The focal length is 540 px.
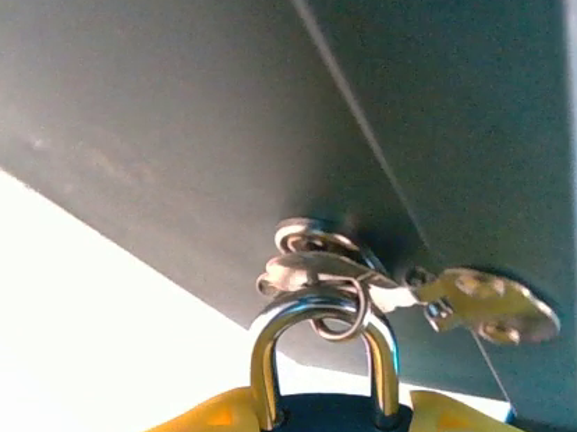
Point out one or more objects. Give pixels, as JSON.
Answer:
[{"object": "small metal key", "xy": [485, 304]}]

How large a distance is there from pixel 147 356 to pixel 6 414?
4.1cm

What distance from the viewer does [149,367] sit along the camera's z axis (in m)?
0.175

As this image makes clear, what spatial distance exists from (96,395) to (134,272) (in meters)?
0.040

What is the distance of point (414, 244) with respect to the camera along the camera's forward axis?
0.222 ft

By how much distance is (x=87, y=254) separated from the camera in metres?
0.145

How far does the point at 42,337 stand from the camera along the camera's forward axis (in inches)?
5.68

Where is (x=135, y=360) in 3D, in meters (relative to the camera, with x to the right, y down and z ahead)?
(-0.047, 0.044, 0.170)

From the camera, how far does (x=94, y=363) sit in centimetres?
15.9

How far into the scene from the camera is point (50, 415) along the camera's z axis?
155 millimetres

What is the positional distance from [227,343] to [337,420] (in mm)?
125

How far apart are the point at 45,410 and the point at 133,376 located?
0.087ft

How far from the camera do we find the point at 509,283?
6.3cm

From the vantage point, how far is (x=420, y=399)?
0.082 metres

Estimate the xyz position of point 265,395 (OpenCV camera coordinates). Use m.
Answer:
(-0.003, 0.026, 0.078)
